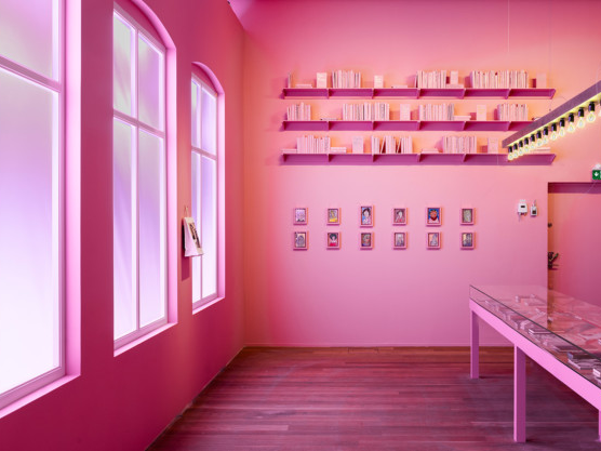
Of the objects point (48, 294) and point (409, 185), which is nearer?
point (48, 294)

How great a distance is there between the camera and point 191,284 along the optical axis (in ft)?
14.3

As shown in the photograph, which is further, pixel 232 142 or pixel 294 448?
pixel 232 142

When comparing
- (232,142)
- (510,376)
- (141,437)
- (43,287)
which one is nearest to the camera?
(43,287)

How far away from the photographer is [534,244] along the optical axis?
6.19 meters

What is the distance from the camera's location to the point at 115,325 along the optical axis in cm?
327

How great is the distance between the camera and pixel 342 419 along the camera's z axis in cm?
391

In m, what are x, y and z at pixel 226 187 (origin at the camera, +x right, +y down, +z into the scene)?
(-0.95, -0.49, 5.58)

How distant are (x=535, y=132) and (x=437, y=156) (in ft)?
6.46

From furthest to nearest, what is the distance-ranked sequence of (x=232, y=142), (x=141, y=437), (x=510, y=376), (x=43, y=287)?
(x=232, y=142) > (x=510, y=376) > (x=141, y=437) > (x=43, y=287)

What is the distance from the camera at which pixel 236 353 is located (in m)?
5.97

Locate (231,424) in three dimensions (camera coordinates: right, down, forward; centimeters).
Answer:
(-60, 175, 384)

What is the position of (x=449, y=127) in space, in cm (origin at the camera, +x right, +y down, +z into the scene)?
(217, -144, 626)

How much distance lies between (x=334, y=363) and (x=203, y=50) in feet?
13.2

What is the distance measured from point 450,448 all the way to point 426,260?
324 centimetres

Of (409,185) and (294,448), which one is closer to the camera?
(294,448)

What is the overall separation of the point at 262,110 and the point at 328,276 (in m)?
2.62

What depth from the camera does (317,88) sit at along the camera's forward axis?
6202mm

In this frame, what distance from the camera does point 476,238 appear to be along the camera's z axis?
6248 millimetres

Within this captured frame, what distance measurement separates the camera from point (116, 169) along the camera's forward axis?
11.1 ft

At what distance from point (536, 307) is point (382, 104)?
3.56 metres

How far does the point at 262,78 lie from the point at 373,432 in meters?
4.92

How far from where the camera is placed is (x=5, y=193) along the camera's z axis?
228 cm
